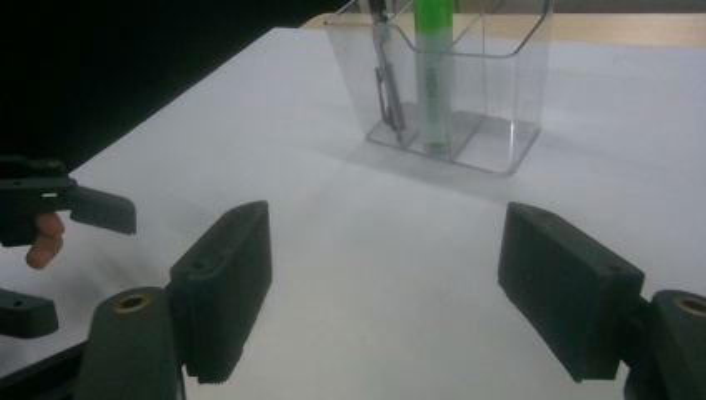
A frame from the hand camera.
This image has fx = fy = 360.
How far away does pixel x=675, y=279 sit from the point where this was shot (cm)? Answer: 17.1
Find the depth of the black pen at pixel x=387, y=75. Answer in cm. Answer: 23.9
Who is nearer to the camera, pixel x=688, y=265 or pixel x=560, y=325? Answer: pixel x=560, y=325
